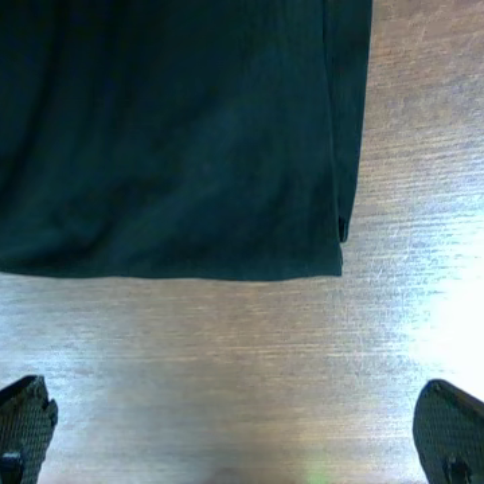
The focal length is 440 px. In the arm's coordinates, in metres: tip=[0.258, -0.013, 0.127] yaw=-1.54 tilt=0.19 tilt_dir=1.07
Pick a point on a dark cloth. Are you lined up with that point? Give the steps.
Dark cloth: pixel (58, 139)
Spot straight below the gripper: (277, 222)
Error right in the image ≈ -0.115 m
Error up in the image ≈ 0.040 m
Image right, in the arm's axes = (cos(yaw), sin(yaw)) = (cos(-1.54), sin(-1.54)) = (0.031, -1.000)
Image up, in the arm's axes = (-sin(yaw), cos(yaw)) = (1.000, 0.031)
Move = error right * image right + error up * image up = -0.115 * (0.031, -1.000) + 0.040 * (1.000, 0.031) = (0.036, 0.116) m
New position = tip + move = (0.258, -0.013) + (0.036, 0.116) = (0.294, 0.103) m
Length of the move = sqrt(0.036^2 + 0.116^2) = 0.121 m
Lined up (within 0.02 m)? 0.121 >= 0.02, so no
